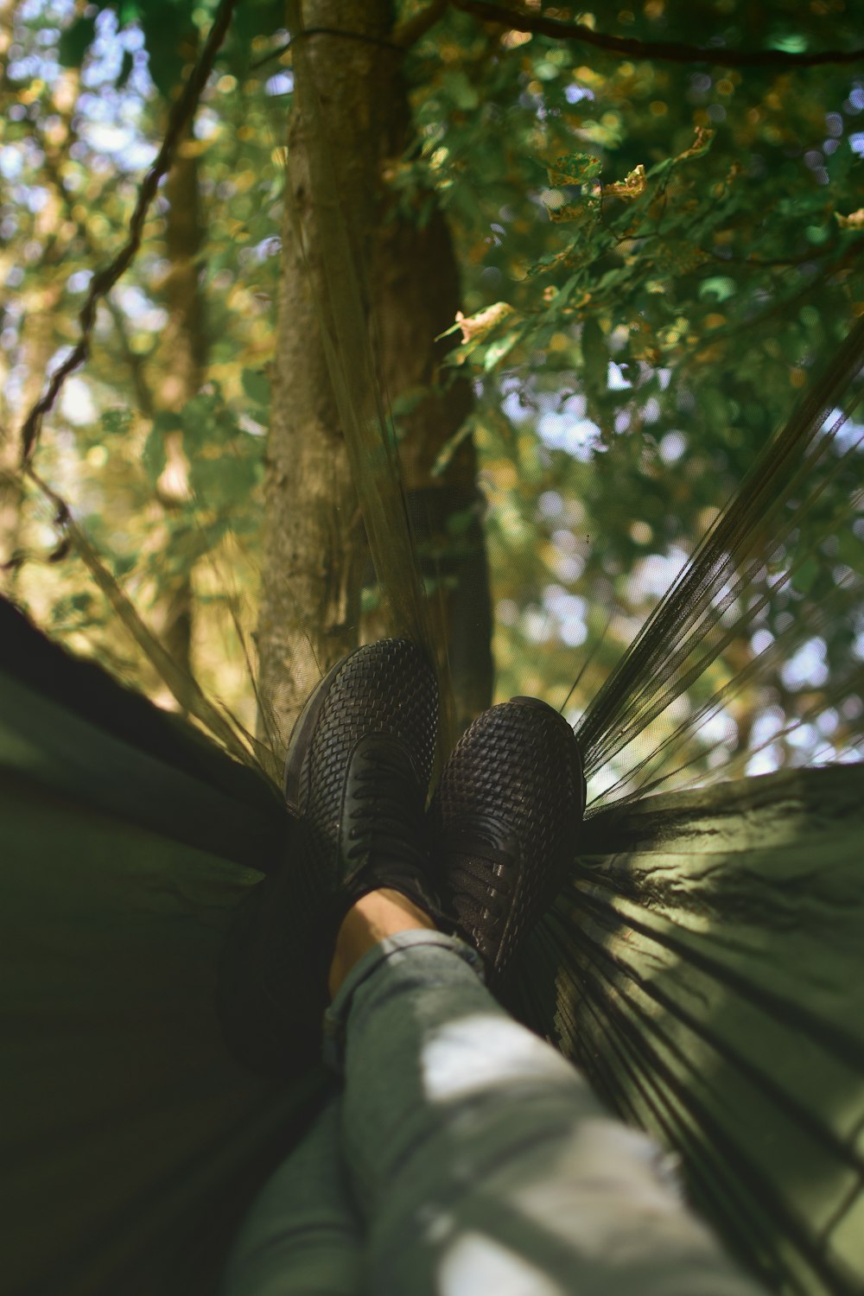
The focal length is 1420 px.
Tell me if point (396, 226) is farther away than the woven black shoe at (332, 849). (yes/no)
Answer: Yes
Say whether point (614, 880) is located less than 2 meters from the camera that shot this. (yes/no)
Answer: Yes
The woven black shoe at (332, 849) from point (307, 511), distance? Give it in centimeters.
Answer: The distance is about 28.1 centimeters.
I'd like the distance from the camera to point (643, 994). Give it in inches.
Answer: 29.0 inches.
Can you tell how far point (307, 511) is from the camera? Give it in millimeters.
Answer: About 970 millimeters from the camera.
